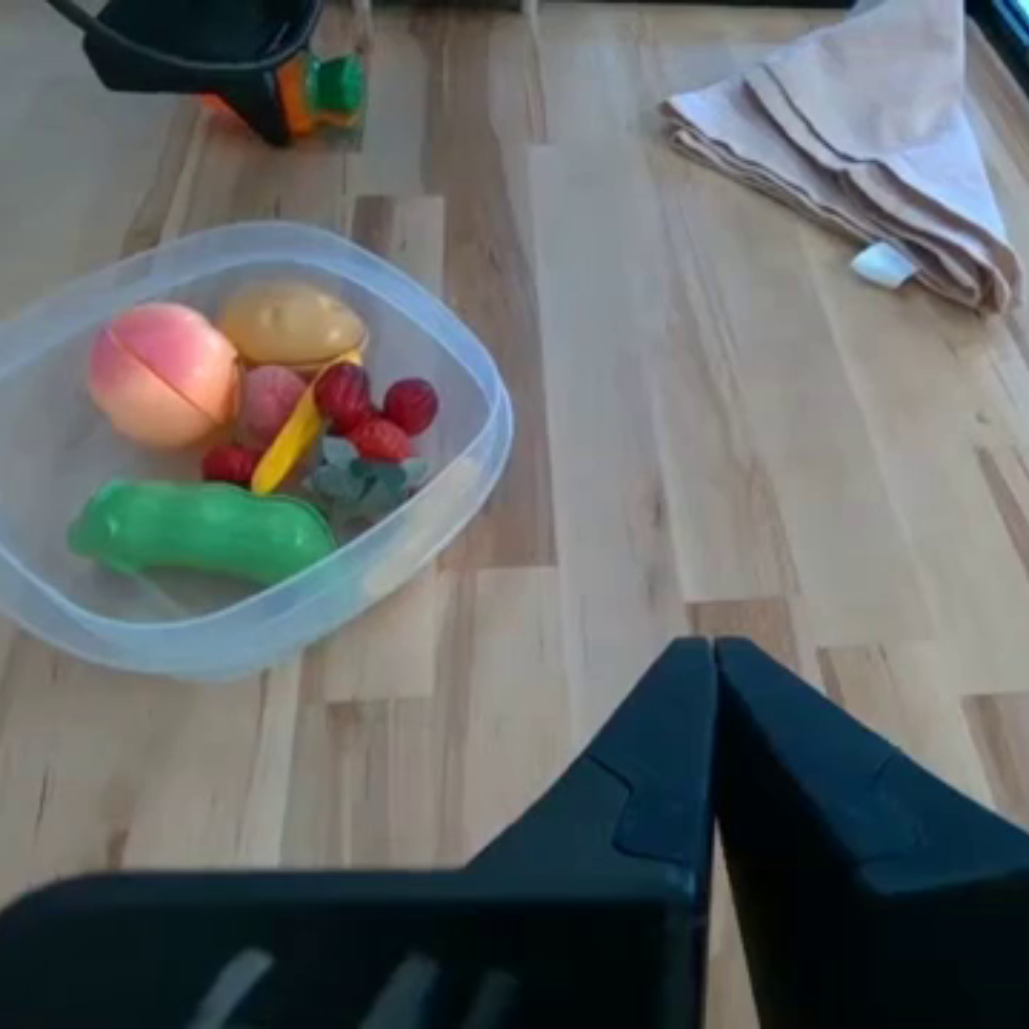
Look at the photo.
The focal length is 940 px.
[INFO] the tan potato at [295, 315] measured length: 54 millimeters
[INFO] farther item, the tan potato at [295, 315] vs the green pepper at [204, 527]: the tan potato
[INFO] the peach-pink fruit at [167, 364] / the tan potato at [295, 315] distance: 50 millimeters
